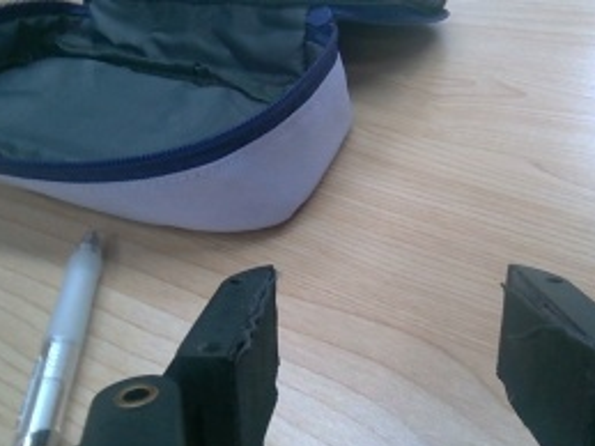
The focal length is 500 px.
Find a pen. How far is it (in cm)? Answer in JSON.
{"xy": [60, 350], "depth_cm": 15.9}
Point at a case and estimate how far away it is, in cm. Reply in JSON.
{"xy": [127, 104], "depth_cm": 25.1}
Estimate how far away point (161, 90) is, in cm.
25.7
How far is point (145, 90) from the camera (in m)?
0.259
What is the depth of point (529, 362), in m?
0.089
